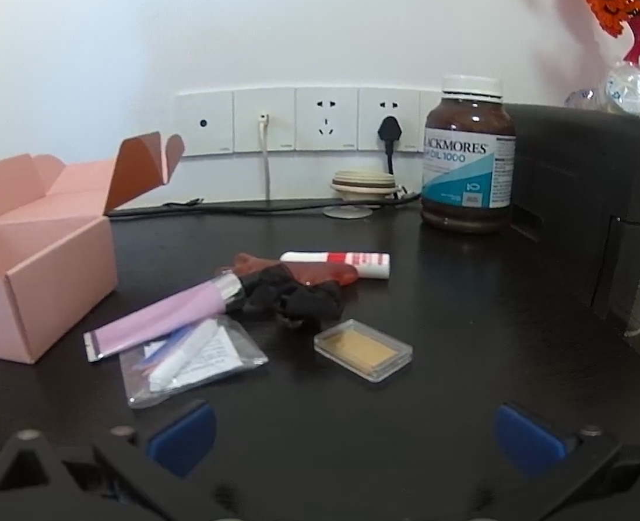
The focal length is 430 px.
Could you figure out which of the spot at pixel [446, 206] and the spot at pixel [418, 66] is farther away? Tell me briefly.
The farther one is the spot at pixel [418, 66].
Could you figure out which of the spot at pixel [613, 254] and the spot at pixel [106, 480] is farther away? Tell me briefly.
The farther one is the spot at pixel [613, 254].
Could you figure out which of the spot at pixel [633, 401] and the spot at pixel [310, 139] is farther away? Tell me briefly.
The farther one is the spot at pixel [310, 139].
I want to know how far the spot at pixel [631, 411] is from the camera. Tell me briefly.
About 16.3 cm from the camera.
